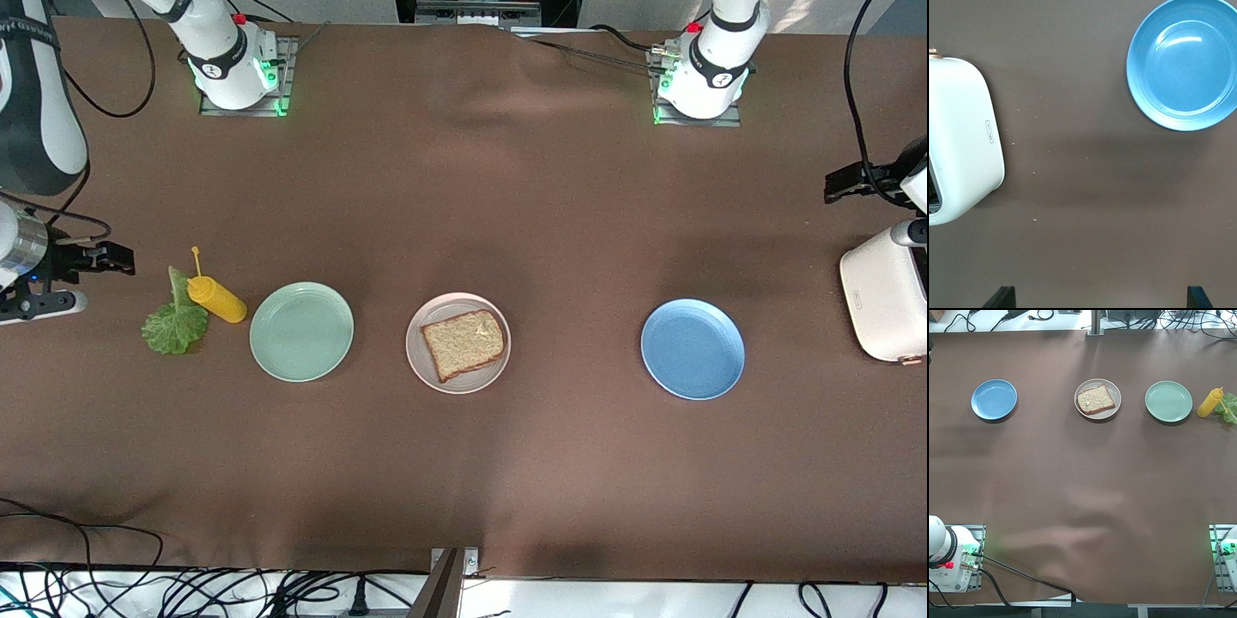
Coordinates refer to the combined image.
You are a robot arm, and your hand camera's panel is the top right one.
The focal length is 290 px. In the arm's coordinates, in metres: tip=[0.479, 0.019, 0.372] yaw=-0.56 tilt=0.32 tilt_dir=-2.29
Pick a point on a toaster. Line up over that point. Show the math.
Toaster: at (950, 126)
Going straight down, the gripper lands at: (1125, 133)
Error right in the image ≈ -0.225 m
Error up in the image ≈ 0.044 m
Image right, in the arm's axes = (cos(yaw), sin(yaw)) = (cos(-0.56), sin(-0.56)) = (0.847, -0.531)
Image up, in the arm's axes = (-sin(yaw), cos(yaw)) = (0.531, 0.847)
Move = error right · image right + error up · image up = -0.225 · (0.847, -0.531) + 0.044 · (0.531, 0.847) = (-0.167, 0.157) m
Target = tip + move = (0.479, 0.019) + (-0.167, 0.157) = (0.312, 0.176) m
Distance to move = √((-0.167)² + 0.157²) = 0.229 m
Lined up before moving (within 0.02 m)? 0.229 ≥ 0.02, so no
